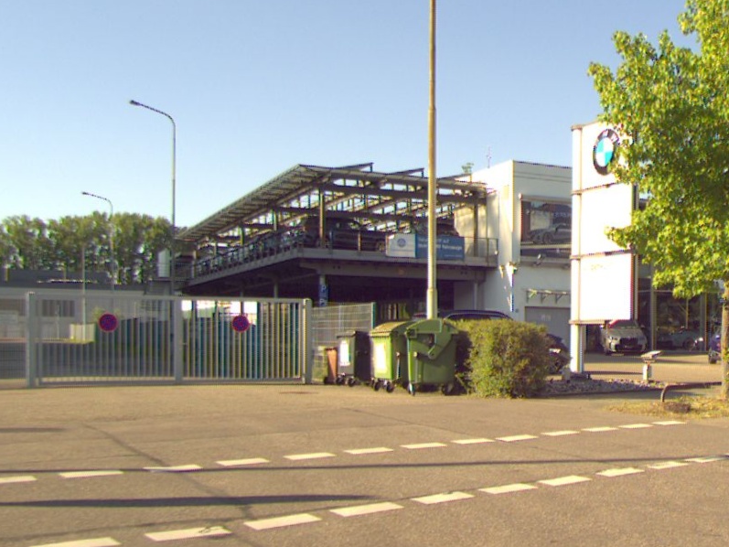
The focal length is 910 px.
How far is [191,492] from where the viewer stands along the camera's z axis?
24.6 feet

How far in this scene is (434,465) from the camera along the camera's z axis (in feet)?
28.5

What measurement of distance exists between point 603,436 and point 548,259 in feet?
111

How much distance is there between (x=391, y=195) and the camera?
1943 inches

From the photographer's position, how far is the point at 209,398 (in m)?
16.1

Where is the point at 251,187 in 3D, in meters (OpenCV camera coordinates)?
(-5.65, -4.24, 49.96)

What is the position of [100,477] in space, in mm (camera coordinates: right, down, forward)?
(-2184, 1669, 8096)

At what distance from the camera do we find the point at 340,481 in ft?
26.3

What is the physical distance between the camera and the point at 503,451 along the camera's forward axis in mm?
9456

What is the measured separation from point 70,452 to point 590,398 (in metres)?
9.15

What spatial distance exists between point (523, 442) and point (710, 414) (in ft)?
14.5

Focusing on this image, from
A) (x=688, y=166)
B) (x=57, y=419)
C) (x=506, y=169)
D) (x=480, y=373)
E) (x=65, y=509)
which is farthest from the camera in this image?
(x=506, y=169)

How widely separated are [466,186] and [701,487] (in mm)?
38799

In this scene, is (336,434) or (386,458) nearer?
(386,458)

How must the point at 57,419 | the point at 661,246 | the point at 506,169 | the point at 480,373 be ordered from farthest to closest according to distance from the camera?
the point at 506,169
the point at 480,373
the point at 661,246
the point at 57,419

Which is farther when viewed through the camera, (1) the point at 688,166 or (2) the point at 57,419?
(1) the point at 688,166

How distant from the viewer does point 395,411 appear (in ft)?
44.6

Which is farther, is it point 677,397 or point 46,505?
point 677,397

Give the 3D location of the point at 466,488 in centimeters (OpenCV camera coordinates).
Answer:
(85, 174, 754)

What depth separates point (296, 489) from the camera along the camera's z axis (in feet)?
25.0

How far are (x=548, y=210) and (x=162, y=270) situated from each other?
35184 mm

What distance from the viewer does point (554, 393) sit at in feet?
54.4

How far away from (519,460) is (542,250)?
117ft
